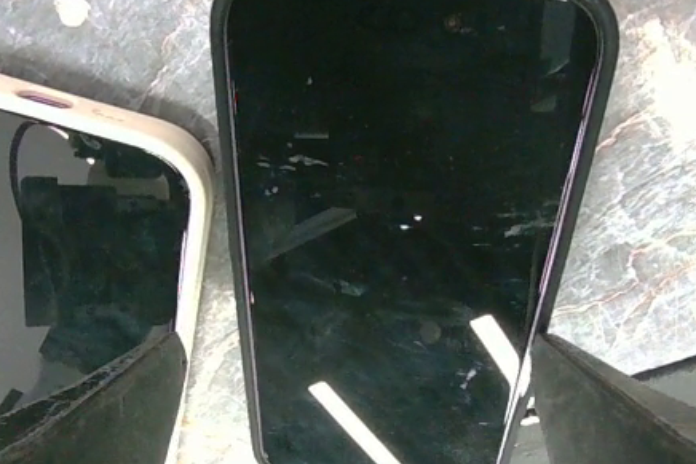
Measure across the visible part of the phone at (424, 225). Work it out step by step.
Real size ≈ 7.6 cm
Endpoints: (228, 212), (569, 235)
Apparent size = √((569 - 228)² + (235 - 212)²) = 342 px
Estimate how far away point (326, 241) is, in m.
0.14
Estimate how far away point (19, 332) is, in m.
0.17
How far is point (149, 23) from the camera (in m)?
0.13
